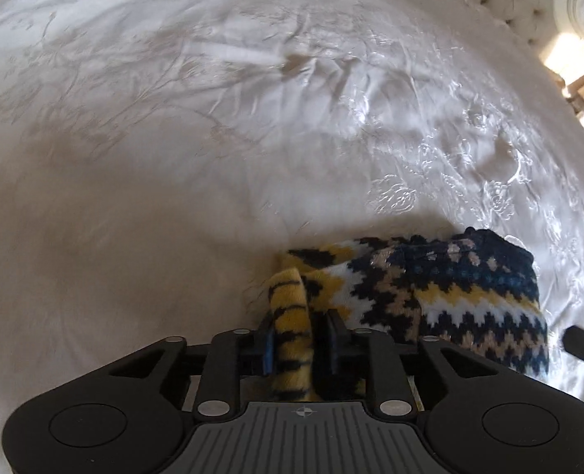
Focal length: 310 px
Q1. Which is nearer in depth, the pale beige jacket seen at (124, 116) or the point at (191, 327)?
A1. pale beige jacket not found

Q2. Which object has the greater depth, the knit garment seen at (452, 298) or the point at (73, 190)?
A2. knit garment seen at (452, 298)

